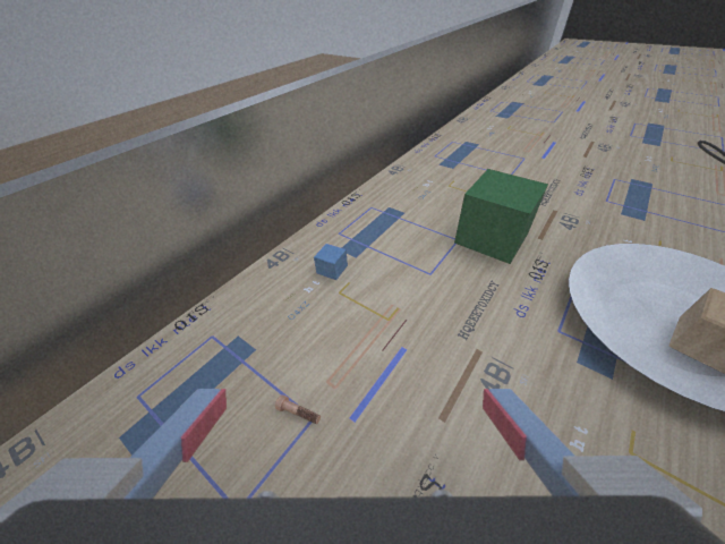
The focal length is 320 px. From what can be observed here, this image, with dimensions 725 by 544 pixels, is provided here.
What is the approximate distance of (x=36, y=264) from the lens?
0.208 metres

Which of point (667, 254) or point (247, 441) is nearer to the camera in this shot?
point (247, 441)

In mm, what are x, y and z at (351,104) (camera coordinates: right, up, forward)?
(-13, 204, 390)

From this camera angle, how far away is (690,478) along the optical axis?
172 mm

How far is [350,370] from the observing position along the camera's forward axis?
0.738 feet

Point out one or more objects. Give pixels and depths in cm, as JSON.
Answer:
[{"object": "bolt", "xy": [296, 409], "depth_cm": 19.9}, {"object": "plate", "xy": [648, 311], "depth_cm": 24.7}, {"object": "cube", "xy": [331, 261], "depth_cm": 27.5}]

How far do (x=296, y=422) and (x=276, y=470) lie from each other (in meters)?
0.028

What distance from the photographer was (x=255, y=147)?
1.002 ft

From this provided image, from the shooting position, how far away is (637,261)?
274 millimetres

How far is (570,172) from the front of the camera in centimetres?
40.9

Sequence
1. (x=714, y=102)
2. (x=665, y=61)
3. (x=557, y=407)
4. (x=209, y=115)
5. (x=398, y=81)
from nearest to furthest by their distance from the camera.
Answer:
(x=557, y=407), (x=209, y=115), (x=398, y=81), (x=714, y=102), (x=665, y=61)

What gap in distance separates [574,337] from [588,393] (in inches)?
1.75

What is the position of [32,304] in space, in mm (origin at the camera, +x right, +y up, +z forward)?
(-221, -22, 214)

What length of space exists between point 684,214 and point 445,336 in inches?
12.33

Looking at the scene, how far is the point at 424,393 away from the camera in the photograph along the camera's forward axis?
211 millimetres

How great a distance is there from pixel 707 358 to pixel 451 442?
178 mm

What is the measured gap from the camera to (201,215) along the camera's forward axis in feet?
0.945

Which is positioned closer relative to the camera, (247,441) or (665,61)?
(247,441)
